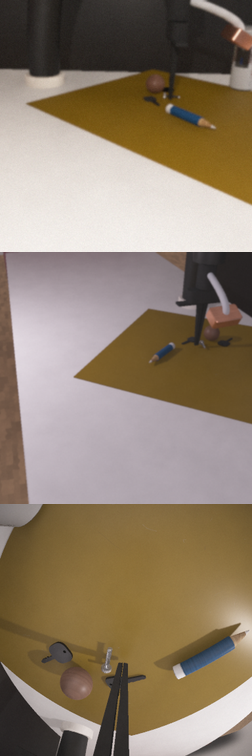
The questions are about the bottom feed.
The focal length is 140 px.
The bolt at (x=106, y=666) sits 146 millimeters from the camera.
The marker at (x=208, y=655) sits 125 millimeters from the camera.
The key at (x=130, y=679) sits 161 millimeters from the camera.
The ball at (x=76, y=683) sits 130 millimeters from the camera.
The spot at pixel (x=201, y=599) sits 111 millimeters from the camera.
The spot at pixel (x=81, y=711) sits 225 millimeters from the camera.
